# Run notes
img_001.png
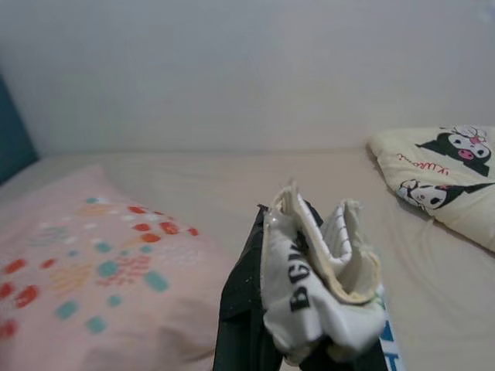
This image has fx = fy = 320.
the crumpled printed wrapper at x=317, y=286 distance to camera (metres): 0.066
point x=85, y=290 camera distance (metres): 0.431
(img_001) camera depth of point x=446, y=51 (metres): 0.981
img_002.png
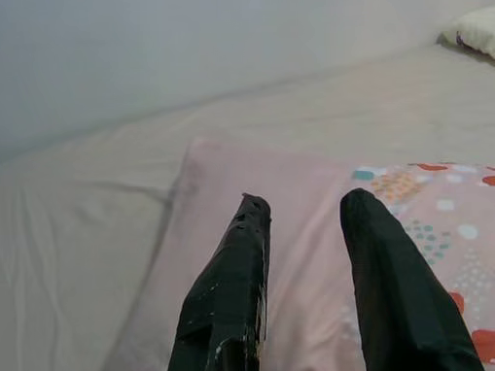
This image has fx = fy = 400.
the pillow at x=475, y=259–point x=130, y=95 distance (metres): 0.751
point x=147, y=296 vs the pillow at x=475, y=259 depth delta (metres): 0.075
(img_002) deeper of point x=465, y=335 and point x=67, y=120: point x=67, y=120
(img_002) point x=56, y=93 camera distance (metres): 0.827
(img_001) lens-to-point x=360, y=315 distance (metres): 0.062
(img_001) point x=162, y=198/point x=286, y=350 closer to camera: point x=286, y=350
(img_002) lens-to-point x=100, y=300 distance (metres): 0.565
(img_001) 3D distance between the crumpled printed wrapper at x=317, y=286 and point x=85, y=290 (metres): 0.455
